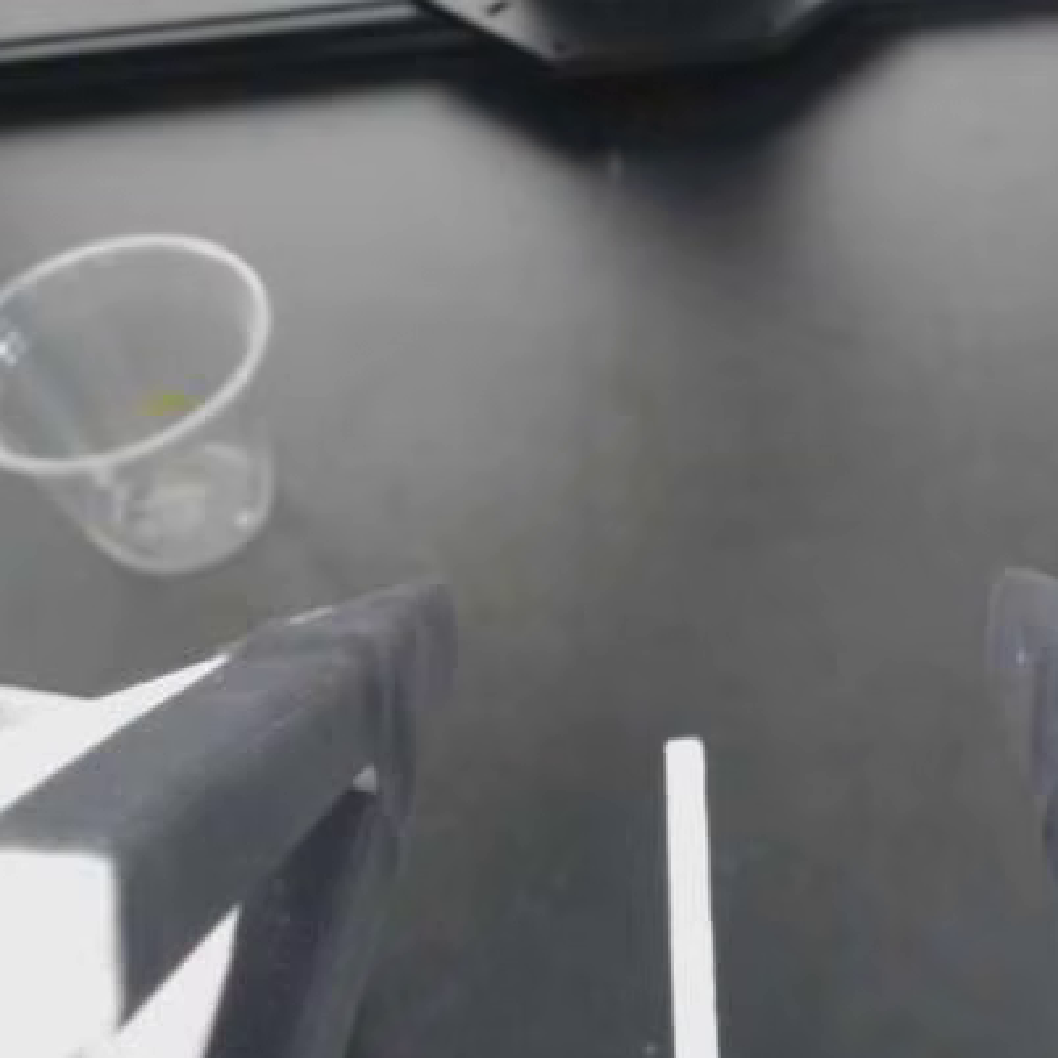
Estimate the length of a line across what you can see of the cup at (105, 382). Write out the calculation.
Physical size ≈ 9.3 cm
Opposite edges: (105, 240), (105, 554)
Size in pixels = 554 - 240 = 314 px
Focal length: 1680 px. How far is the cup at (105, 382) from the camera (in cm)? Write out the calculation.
Depth = focal length · physical size / size in pixels = 1680 · 9.3 / 314 = 49.8 cm
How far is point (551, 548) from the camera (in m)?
0.494
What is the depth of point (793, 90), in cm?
61.1
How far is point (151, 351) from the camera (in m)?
0.528
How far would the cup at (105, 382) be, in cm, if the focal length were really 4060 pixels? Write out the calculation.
Depth = focal length · physical size / size in pixels = 4060 · 9.3 / 314 = 120.2 cm
